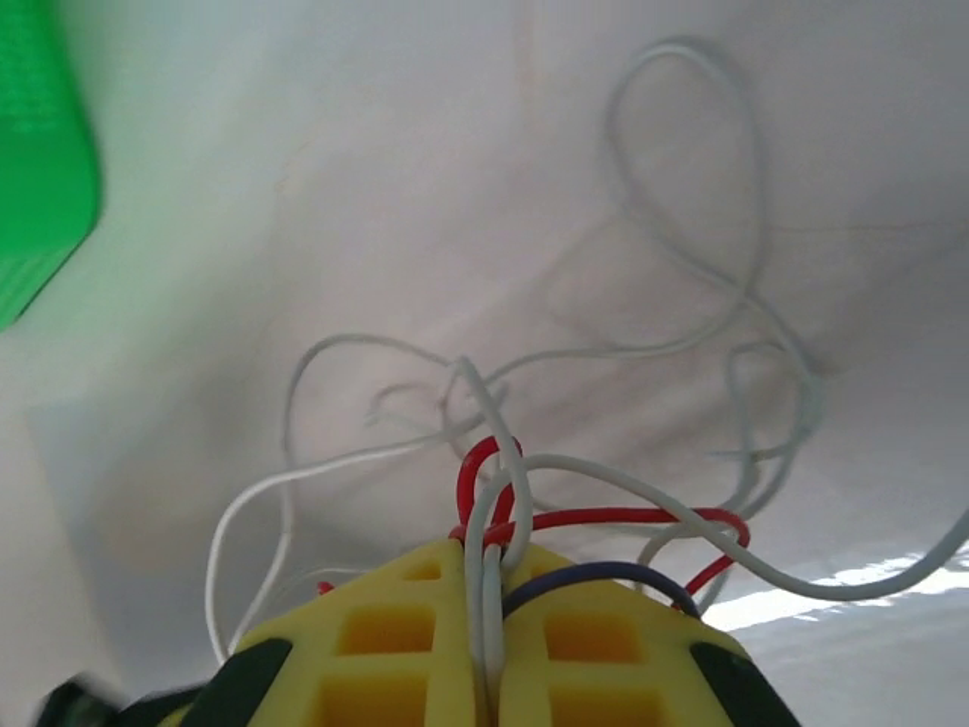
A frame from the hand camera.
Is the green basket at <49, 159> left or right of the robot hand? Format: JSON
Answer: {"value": "left"}
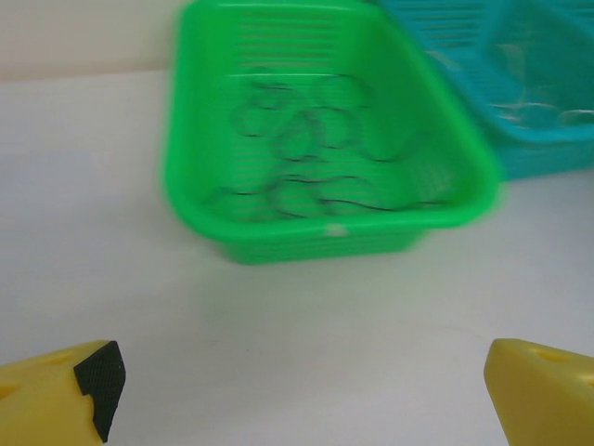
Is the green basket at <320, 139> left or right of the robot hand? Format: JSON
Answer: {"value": "right"}
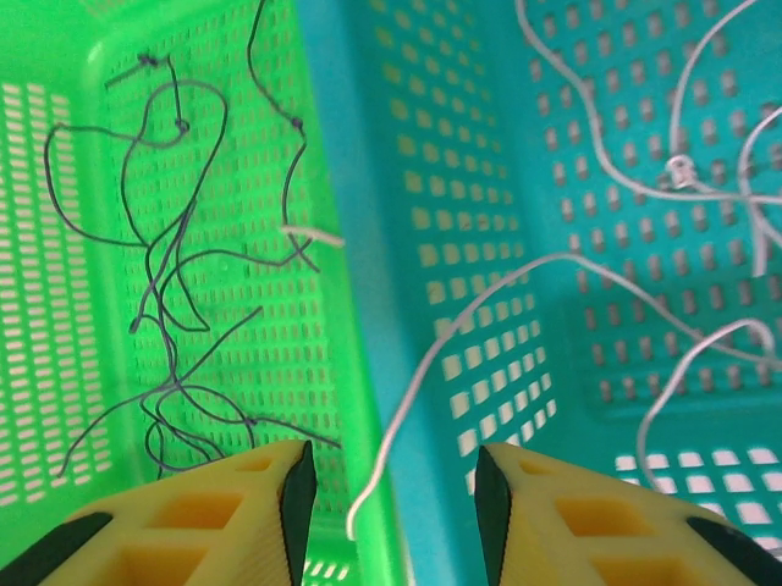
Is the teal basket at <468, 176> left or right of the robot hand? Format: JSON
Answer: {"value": "right"}
